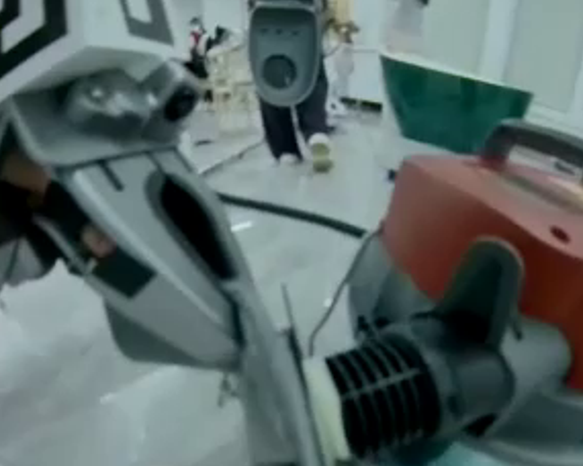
**Which one's further back, pixel (549,215) or pixel (557,319)?**
pixel (549,215)

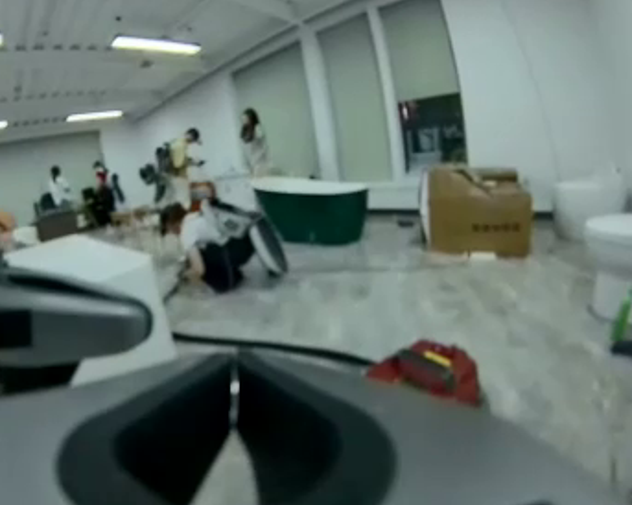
**Which one's further back, pixel (80,104) or pixel (395,41)?**
pixel (80,104)

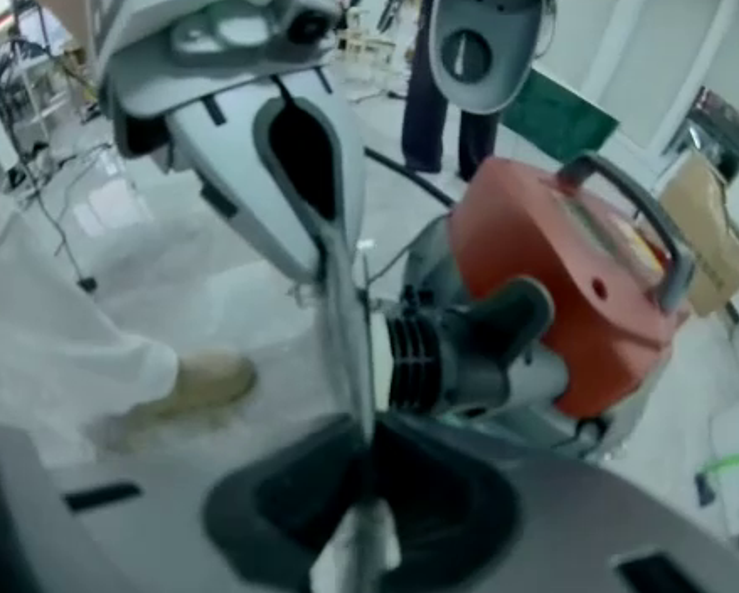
**Which one's further back, pixel (246,253) or pixel (558,263)?**
pixel (246,253)

